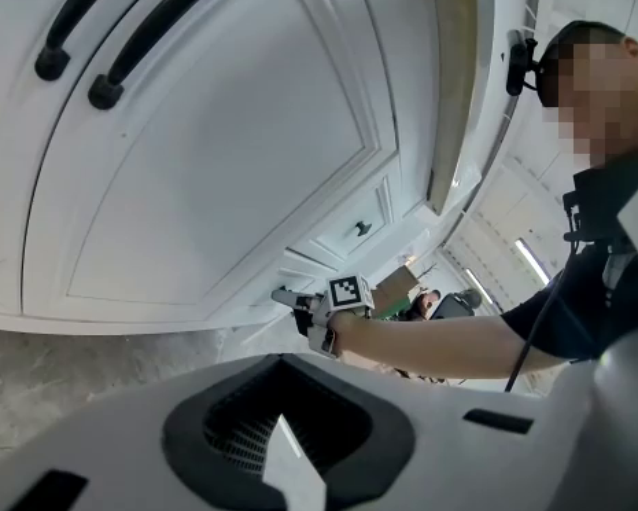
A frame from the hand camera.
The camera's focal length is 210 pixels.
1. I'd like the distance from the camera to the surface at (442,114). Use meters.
approximately 0.275 m
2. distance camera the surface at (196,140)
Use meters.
approximately 0.125 m
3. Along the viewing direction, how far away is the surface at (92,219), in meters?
approximately 0.104 m
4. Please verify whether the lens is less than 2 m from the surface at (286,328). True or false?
true
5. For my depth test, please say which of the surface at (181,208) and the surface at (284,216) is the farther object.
the surface at (284,216)
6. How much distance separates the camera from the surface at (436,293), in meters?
approximately 3.738 m
